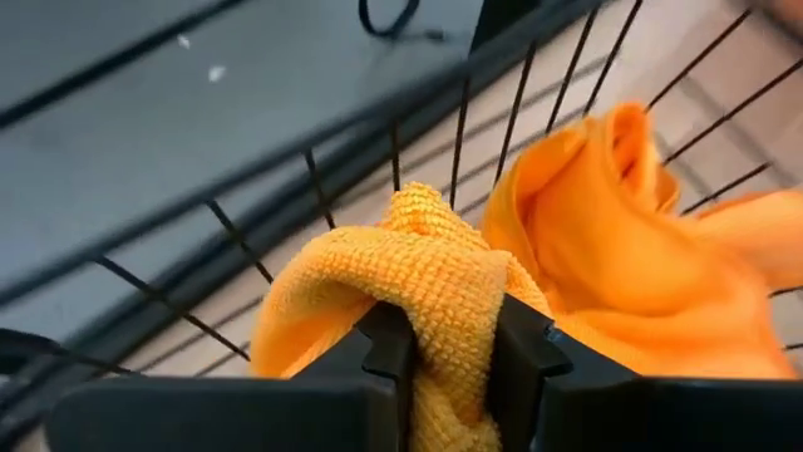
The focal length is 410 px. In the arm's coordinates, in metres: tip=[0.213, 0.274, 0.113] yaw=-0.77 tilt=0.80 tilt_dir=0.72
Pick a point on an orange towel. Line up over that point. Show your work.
Orange towel: pixel (443, 295)
Going straight down, the gripper lands at: (442, 301)
Offset right in the picture ≈ -0.004 m
Offset up in the picture ≈ -0.008 m
Picture right, in the arm's axes = (cos(yaw), sin(yaw)) = (cos(-0.77), sin(-0.77)) = (0.718, -0.696)
Picture up, in the arm's axes = (-sin(yaw), cos(yaw)) = (0.696, 0.718)
Move = offset right * picture right + offset up * picture up = -0.004 * (0.718, -0.696) + (-0.008) * (0.696, 0.718) = (-0.008, -0.003) m
Target = tip + move = (0.213, 0.274) + (-0.008, -0.003) = (0.205, 0.271) m
Length of the move = sqrt((-0.008)^2 + (-0.003)^2) = 0.009 m
Already lined up (within 0.02 m)? 0.009 < 0.02, so yes
